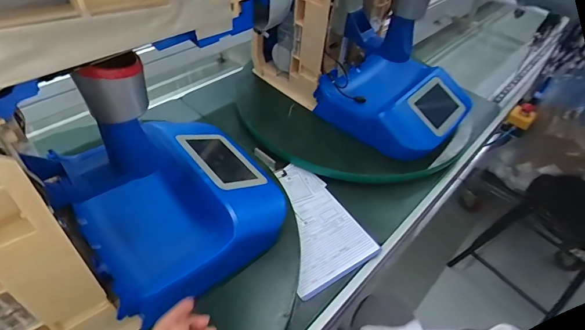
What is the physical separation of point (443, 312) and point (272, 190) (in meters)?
1.135

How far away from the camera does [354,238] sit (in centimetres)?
76.1

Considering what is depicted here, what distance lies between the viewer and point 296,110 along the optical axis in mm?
982

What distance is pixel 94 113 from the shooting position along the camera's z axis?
1.582 ft

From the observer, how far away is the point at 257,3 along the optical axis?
1.188ft

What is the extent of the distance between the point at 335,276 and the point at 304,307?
8.9 centimetres

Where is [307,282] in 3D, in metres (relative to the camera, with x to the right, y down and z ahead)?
(0.030, 0.227, 0.679)

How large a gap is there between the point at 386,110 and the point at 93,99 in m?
0.644

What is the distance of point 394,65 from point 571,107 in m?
0.801

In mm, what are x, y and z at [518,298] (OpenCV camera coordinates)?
(856, 504, 1323)

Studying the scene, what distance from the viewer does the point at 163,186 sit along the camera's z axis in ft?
2.275

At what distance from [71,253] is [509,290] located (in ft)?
4.812

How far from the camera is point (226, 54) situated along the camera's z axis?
7.156 feet

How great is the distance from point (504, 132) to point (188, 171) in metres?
1.117

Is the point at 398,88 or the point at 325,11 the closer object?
the point at 325,11

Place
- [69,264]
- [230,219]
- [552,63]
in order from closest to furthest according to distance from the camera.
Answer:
[69,264] → [230,219] → [552,63]

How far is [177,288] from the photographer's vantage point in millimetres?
578

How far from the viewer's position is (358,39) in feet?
3.009

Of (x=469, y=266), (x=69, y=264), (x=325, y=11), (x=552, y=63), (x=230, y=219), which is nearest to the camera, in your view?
(x=69, y=264)

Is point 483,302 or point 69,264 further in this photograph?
point 483,302

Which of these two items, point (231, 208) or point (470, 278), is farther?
point (470, 278)

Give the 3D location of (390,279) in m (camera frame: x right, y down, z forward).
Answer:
(0.577, 0.677, 2.063)

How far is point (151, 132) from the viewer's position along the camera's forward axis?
0.705m
